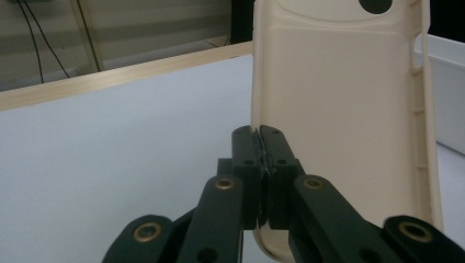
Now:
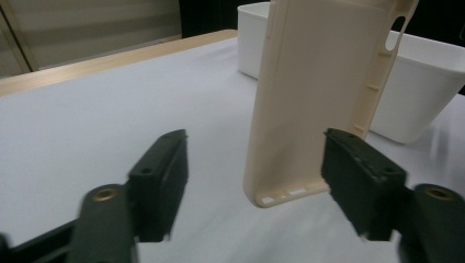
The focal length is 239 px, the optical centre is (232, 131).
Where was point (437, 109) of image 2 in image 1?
out of view
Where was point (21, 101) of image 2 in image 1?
[125, 91]
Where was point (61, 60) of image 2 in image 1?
[121, 55]
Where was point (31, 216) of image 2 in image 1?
[152, 184]
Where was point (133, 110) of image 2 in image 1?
[215, 105]
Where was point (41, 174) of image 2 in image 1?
[152, 153]
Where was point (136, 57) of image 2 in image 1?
[208, 57]
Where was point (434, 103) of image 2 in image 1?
out of view
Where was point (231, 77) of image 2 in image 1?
hidden
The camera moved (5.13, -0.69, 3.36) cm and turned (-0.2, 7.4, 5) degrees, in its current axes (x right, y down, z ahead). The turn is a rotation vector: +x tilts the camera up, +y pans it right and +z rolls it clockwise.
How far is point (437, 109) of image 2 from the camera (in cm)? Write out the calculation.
Match in image 1: out of view, so can't triangulate
Depth ≈ 23.4 cm
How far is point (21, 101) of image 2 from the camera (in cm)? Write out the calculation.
Match in image 1: (125, 91)
Lens distortion: small
With the camera's turn undone = (125, 91) rotated by (0.2, -7.4, -5) degrees = (82, 99)
Parallax in x = 82 − 21 = 61 px
Pixels from centre = 82 − 232 = -150 px
Depth = (focal length × move right − pixels from centre × move ahead) / parallax = (239 × 5.13 − (-150) × 3.36) / 61 = (1226.07 − (-504)) / 61 = 1730.07 / 61 = 28.4 cm
